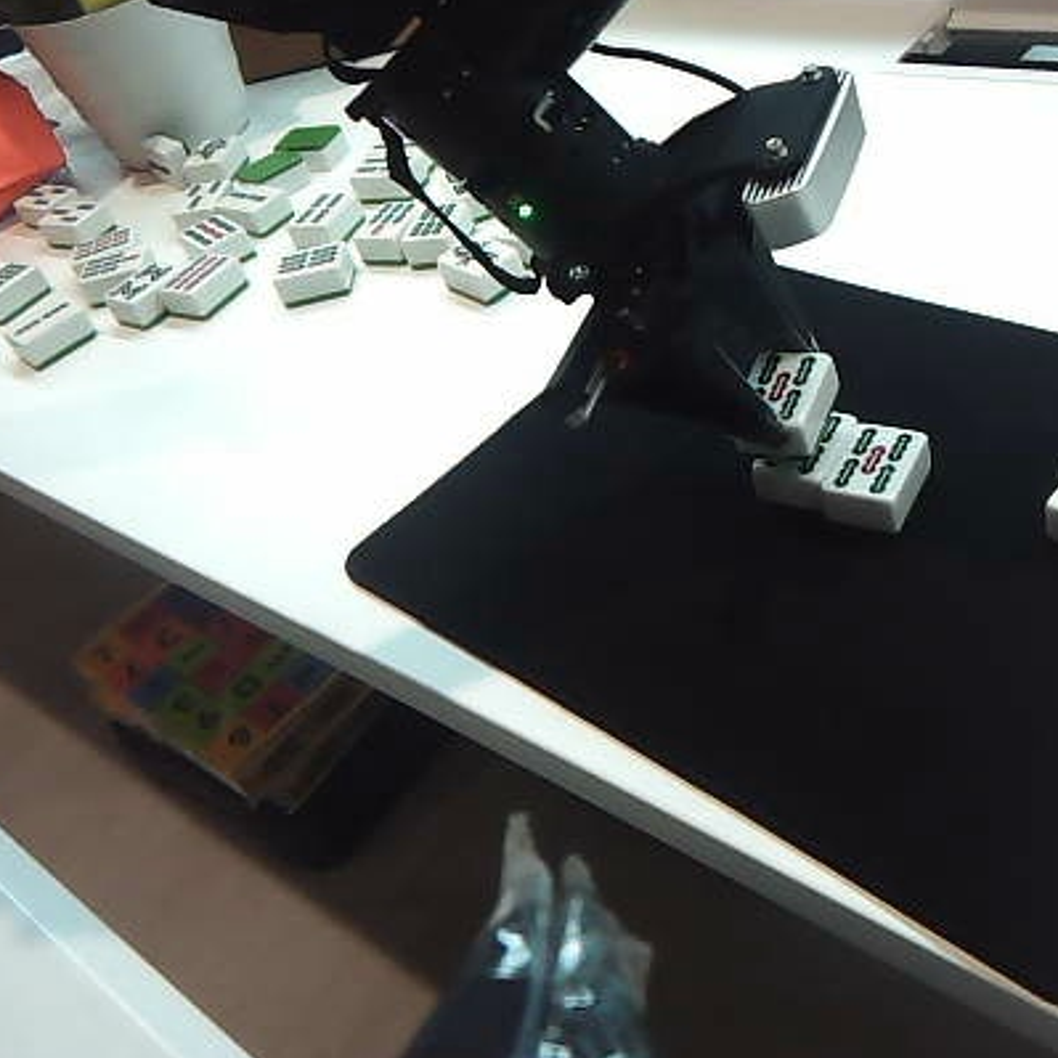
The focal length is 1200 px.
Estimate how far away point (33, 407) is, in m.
0.735
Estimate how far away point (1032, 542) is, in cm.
47.4
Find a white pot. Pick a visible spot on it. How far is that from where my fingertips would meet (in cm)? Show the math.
Where the fingertips would meet: pixel (552, 897), depth ≈ 9.6 cm
White pot: pixel (139, 67), depth ≈ 93.0 cm
Forward = object depth − fingertip depth = 93.0 − 9.6 = 83.4 cm
Right of the fingertips ≈ -39.5 cm
Down from the fingertips ≈ -31.4 cm
Distance = √(forward² + right² + down²) = √(83.4² + (-39.5)² + (-31.4)²) = 97.5 cm
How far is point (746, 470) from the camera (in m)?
0.545
